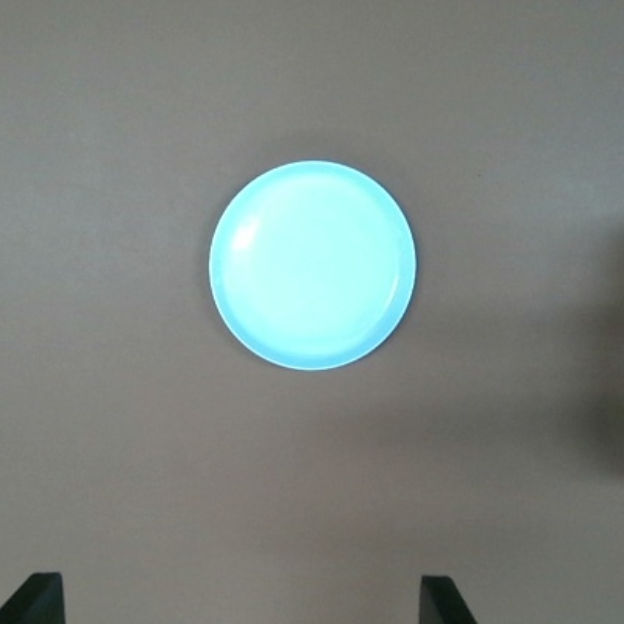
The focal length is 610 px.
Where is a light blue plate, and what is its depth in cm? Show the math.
Location: (314, 258)
Edge pixels: (312, 161), (312, 368)
Span in pixels = 368 - 161 = 207 px
Actual span ~ 18.6 cm
Depth = focal length * actual span / span in pixels = 610 * 18.6 / 207 = 54.8 cm
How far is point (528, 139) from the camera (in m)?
0.54
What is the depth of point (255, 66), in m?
0.53
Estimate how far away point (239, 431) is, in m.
0.60
